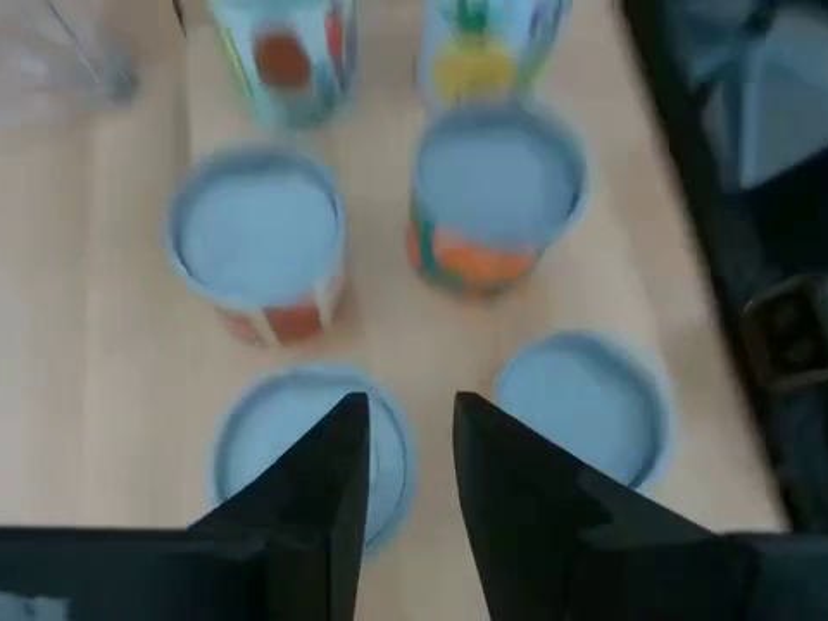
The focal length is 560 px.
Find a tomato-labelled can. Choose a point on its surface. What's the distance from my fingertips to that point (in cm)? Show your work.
Where the fingertips would meet: pixel (408, 414), depth ≈ 11.0 cm
Tomato-labelled can: pixel (288, 37), depth ≈ 21.7 cm
Forward = object depth - fingertip depth = 21.7 - 11.0 = 10.7 cm
Right of the fingertips ≈ -3.7 cm
Down from the fingertips ≈ -12.8 cm
Straight-line distance = sqrt(forward^2 + right^2 + down^2) = sqrt(10.7^2 + (-3.7)^2 + (-12.8)^2) = 17.1 cm
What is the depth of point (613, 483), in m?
0.069
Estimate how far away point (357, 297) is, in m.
0.241
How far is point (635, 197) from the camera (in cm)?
30.3
